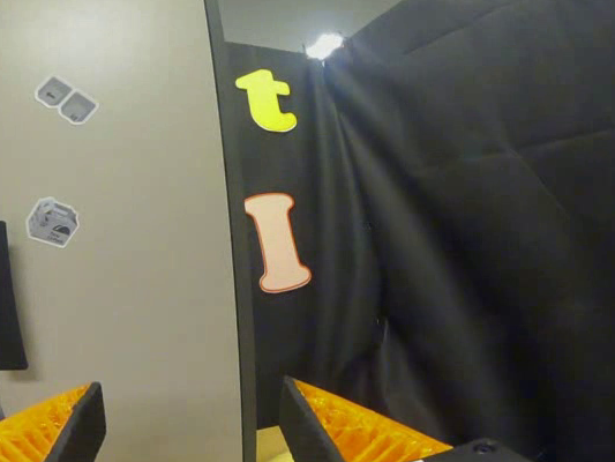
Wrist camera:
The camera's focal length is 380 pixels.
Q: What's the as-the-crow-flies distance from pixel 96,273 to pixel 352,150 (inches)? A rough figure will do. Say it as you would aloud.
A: forty-three inches
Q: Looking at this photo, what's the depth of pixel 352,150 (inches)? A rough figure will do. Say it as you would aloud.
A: forty-nine inches
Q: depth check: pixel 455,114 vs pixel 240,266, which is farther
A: pixel 455,114
